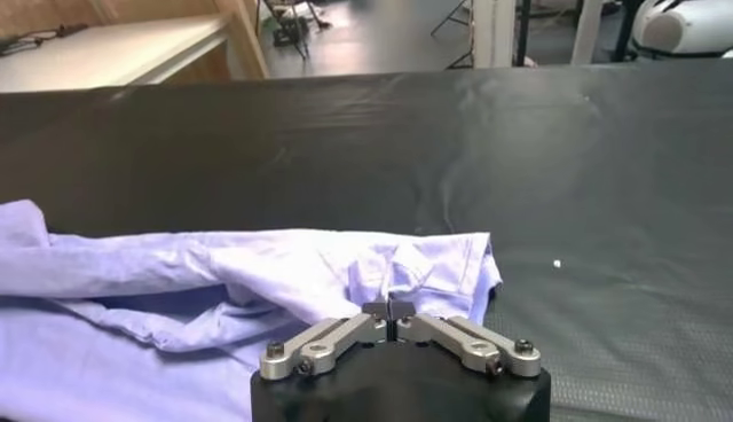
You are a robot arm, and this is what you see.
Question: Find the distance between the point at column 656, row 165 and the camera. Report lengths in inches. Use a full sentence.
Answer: Along the camera's viewing axis, the point at column 656, row 165 is 13.9 inches out.

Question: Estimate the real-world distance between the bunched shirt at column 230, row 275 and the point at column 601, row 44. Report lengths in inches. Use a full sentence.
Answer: The vector from the bunched shirt at column 230, row 275 to the point at column 601, row 44 has a length of 115.3 inches.

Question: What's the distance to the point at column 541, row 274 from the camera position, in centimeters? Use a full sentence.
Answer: The point at column 541, row 274 has a depth from the camera of 28.6 centimeters.

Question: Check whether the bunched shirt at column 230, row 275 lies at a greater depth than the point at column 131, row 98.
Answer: No

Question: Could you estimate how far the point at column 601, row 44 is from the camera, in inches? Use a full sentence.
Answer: The point at column 601, row 44 lies at roughly 95.3 inches from the camera.

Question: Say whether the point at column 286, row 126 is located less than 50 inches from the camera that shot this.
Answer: Yes

